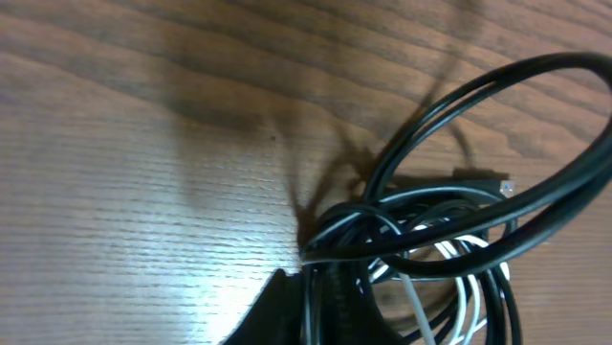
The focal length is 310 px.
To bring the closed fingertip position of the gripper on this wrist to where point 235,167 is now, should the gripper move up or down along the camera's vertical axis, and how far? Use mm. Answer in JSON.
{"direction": "up", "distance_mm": 36}

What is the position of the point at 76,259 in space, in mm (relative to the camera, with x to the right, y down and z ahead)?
(-99, 37, 131)

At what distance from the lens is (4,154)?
116 millimetres

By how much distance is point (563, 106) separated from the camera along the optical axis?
17.8 centimetres

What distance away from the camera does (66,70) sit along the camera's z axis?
0.116 metres

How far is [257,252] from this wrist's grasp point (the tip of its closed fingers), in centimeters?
6.0

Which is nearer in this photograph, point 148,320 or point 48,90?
point 48,90

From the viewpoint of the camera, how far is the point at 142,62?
121 millimetres

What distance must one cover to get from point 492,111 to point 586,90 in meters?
0.066

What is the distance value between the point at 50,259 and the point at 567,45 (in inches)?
10.83

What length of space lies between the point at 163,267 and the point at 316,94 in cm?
10.5

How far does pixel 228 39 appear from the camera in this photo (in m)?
0.127

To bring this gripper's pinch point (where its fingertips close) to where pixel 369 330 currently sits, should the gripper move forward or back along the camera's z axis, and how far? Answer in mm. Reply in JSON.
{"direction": "back", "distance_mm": 40}

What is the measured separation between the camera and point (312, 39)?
0.135 m

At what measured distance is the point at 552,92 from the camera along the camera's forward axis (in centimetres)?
17.4

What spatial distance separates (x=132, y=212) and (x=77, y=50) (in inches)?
2.60

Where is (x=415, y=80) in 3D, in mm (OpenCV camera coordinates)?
(52, -45, 152)

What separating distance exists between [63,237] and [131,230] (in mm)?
26

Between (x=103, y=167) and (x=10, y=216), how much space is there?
0.039 meters

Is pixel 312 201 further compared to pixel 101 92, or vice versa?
pixel 312 201

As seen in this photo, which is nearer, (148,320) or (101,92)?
(101,92)

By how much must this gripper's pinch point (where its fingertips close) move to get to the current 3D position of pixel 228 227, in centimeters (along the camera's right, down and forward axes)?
(-3.7, -0.9, 4.9)

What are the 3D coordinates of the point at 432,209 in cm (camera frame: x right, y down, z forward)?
(6.0, 1.7, 14.9)

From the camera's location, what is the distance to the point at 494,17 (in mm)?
155

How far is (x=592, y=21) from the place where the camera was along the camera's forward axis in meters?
0.170
